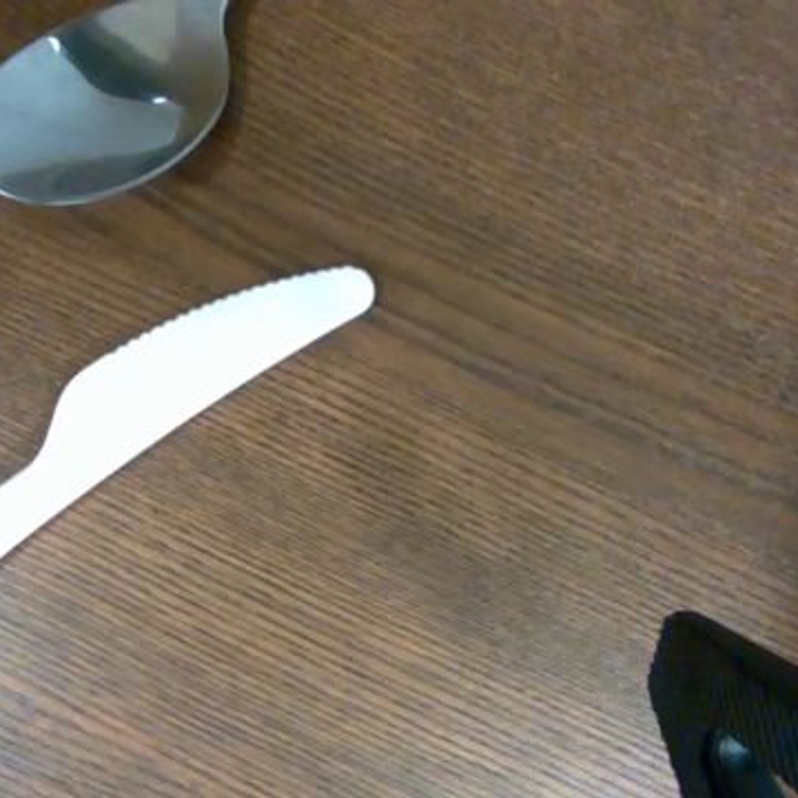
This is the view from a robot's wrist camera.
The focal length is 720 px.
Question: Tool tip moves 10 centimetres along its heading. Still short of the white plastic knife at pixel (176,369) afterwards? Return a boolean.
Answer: false

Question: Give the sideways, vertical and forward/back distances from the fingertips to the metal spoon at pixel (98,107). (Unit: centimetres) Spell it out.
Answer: left: five centimetres, up: six centimetres, forward: ten centimetres

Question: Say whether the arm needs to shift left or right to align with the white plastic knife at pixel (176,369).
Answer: left

